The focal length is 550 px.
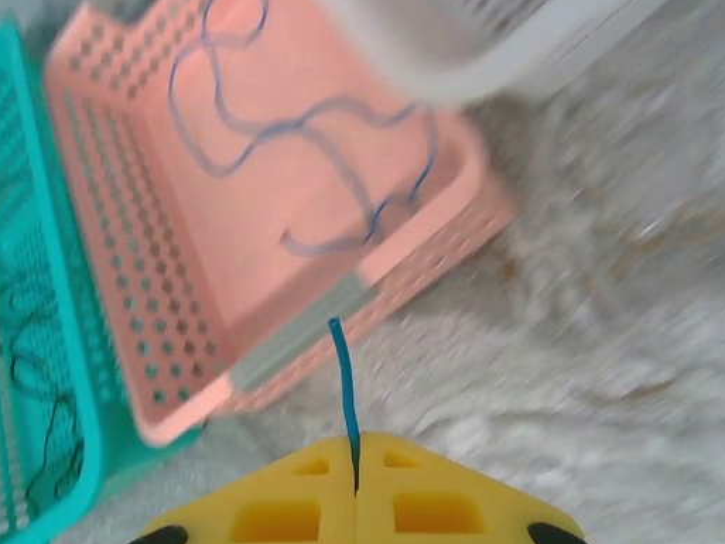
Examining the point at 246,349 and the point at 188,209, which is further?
the point at 188,209

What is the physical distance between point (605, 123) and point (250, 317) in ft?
0.75

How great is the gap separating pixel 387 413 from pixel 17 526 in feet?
1.07

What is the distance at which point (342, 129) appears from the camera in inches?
13.07

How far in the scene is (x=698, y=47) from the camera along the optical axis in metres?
0.24

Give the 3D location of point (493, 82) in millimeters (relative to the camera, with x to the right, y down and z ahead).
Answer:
(42, -60, 174)

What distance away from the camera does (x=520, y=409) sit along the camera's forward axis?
258mm

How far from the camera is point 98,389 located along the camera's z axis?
0.27m

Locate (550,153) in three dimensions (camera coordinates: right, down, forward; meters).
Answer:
(0.091, -0.058, 0.267)

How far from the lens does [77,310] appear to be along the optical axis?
0.28 meters

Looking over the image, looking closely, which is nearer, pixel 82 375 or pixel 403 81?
pixel 403 81

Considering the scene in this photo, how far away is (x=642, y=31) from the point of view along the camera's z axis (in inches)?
9.92

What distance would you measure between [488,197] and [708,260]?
3.67 inches

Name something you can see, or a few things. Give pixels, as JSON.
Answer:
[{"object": "pink basket", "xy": [460, 219]}]

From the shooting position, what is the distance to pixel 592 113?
10.18 inches

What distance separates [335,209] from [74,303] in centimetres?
15.0

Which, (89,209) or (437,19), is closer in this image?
(437,19)

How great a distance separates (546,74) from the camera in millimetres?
226
